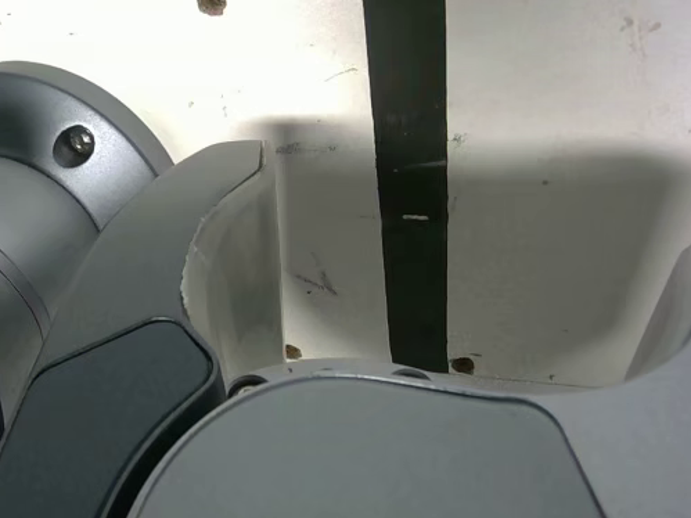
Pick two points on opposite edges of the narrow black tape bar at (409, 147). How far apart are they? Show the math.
Actual size ≈ 2.0 cm
Edge pixels: (376, 148), (447, 147)
Size in pixels = sqrt((447 - 376)^2 + (148 - 147)^2) = 71 px
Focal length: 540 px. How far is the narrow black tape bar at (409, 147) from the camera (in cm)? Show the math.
Depth = focal length * actual size / size in pixels = 540 * 2.0 / 71 = 15.2 cm
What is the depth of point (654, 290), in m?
0.158
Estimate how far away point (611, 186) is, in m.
0.145
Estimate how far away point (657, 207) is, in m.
0.145
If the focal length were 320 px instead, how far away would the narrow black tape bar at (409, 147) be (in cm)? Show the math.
Depth = focal length * actual size / size in pixels = 320 * 2.0 / 71 = 9.0 cm
